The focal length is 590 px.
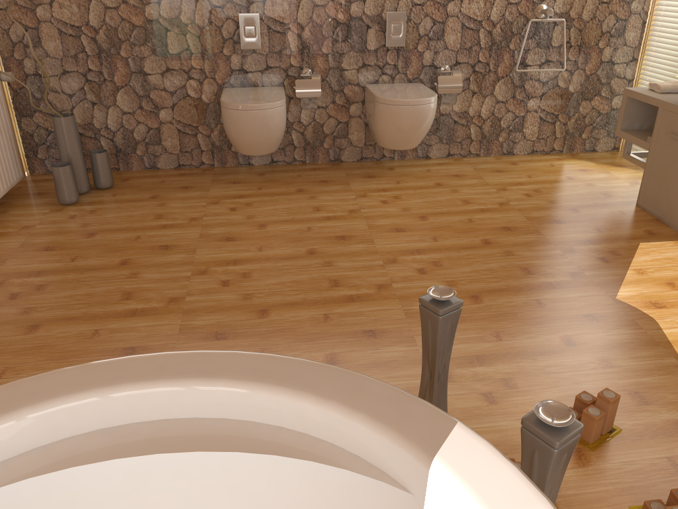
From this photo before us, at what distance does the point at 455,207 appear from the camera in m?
3.19

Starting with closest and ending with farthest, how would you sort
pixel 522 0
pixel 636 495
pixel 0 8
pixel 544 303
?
pixel 636 495
pixel 544 303
pixel 0 8
pixel 522 0

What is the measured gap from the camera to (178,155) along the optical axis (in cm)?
376

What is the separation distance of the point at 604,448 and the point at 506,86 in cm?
278

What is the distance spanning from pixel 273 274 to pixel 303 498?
5.74 feet

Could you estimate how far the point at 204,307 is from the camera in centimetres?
227

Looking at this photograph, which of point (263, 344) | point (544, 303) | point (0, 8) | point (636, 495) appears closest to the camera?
point (636, 495)

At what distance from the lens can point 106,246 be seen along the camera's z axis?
9.05 ft

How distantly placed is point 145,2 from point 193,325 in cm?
216

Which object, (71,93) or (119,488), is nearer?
(119,488)

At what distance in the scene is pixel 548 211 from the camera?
314 centimetres

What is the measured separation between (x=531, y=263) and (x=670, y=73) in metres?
1.96

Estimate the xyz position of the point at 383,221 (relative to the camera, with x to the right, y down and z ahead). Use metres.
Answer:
(0.23, -0.17, 3.02)

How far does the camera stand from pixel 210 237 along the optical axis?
2.85 meters

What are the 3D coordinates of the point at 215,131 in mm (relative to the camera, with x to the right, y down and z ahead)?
(-782, -778, 3719)

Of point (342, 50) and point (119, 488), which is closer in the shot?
point (119, 488)

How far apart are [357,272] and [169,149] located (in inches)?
72.4

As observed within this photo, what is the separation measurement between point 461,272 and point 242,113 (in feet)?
4.96

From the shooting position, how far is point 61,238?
9.32 ft

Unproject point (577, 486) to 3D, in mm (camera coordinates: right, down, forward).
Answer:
(600, 585, 1479)

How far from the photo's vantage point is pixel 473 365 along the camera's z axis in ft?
6.34

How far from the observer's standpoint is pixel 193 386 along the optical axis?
0.77m

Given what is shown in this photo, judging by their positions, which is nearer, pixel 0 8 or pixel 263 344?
pixel 263 344
